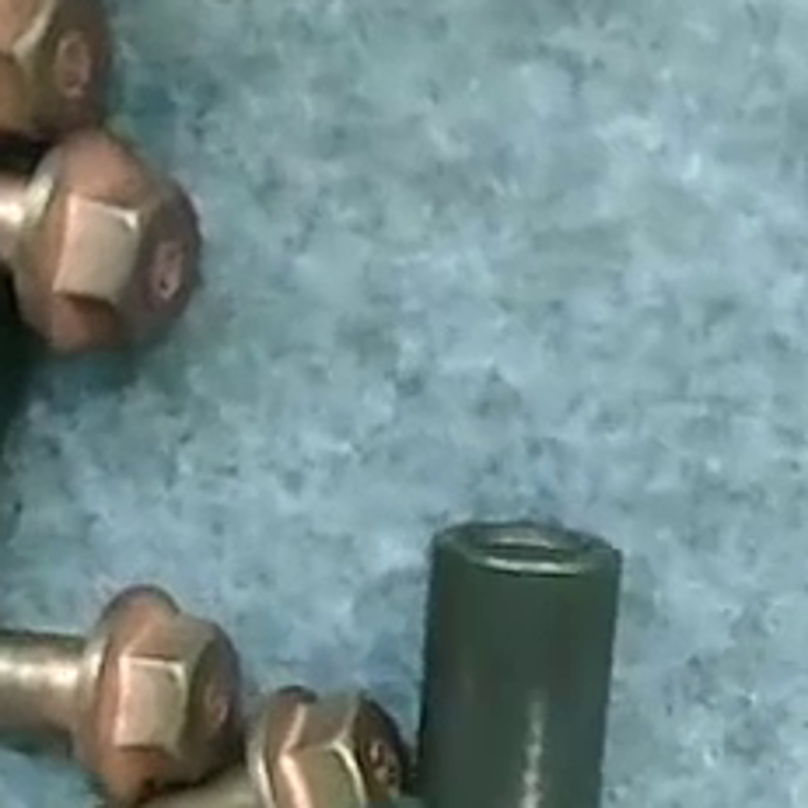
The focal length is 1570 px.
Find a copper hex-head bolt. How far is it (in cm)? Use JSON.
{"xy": [327, 757], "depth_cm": 14.5}
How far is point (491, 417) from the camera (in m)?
0.150
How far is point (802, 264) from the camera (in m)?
0.144
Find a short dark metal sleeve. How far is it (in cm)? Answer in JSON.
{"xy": [519, 627], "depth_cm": 13.9}
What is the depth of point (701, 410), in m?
0.148
